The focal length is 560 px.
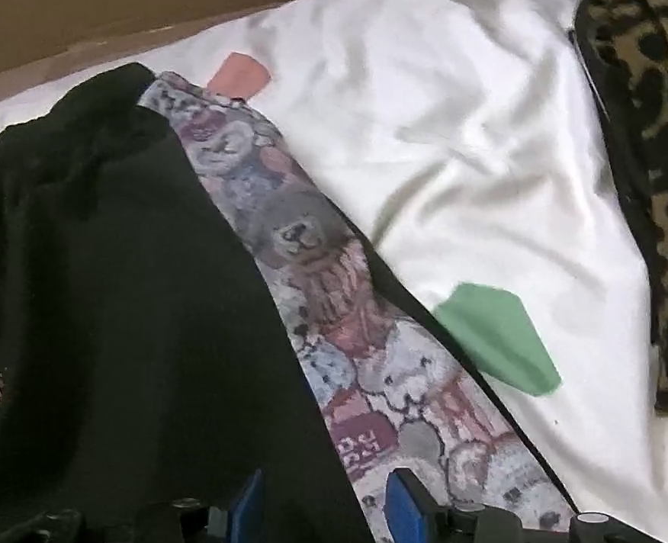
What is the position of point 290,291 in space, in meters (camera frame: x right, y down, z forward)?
(-0.017, 0.008, 0.220)

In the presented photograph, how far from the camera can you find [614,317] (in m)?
0.184

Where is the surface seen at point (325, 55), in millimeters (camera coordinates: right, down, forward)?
(-5, -132, 328)

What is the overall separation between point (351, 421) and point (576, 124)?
0.173 metres

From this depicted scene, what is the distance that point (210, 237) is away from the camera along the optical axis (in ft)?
0.791

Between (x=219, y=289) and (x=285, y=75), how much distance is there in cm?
16.4

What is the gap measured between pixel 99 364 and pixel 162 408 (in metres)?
0.039

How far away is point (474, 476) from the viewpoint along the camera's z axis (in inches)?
6.42

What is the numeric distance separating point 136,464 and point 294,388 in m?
0.065

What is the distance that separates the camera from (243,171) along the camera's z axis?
0.245 m

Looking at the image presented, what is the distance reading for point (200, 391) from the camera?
0.200 metres

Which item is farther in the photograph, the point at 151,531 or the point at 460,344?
the point at 460,344

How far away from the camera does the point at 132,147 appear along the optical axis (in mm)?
289

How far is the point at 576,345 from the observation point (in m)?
0.183

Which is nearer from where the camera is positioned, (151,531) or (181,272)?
(151,531)

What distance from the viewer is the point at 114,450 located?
0.192 metres

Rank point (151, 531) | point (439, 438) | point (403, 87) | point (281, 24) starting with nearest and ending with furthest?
point (151, 531) → point (439, 438) → point (403, 87) → point (281, 24)

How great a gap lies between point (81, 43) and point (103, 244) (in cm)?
36.3

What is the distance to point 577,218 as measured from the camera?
0.711ft

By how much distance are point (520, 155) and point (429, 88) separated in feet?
0.227

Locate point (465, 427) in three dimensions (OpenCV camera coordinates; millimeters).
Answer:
(42, 49, 173)

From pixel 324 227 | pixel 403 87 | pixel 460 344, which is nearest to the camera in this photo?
pixel 460 344
